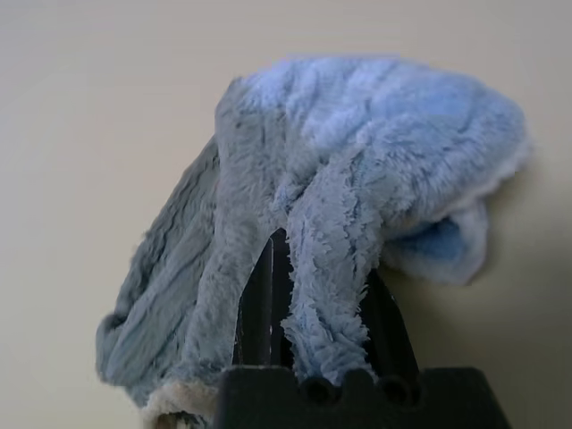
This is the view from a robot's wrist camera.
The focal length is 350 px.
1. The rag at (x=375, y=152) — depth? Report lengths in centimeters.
11.8
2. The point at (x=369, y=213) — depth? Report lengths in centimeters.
10.6
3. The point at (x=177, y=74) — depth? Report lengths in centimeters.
23.3
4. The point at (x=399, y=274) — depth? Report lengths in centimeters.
13.3
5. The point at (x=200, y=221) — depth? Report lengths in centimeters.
14.5
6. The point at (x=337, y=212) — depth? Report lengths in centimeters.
10.4
